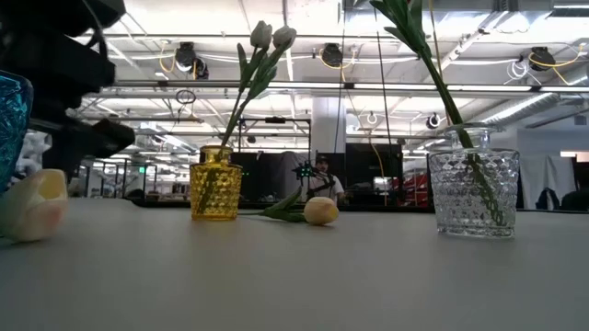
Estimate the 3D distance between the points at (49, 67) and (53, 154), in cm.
9.6
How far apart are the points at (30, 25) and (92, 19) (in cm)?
5.6
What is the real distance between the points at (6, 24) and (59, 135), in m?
0.105
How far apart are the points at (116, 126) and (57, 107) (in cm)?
5.1
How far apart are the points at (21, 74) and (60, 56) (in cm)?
4.4
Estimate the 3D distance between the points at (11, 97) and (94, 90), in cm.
6.0
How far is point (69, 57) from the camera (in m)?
0.239
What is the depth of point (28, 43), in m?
0.241
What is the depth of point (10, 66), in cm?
24.3
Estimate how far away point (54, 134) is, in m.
0.301
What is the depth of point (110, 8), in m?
0.279
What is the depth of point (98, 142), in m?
0.299
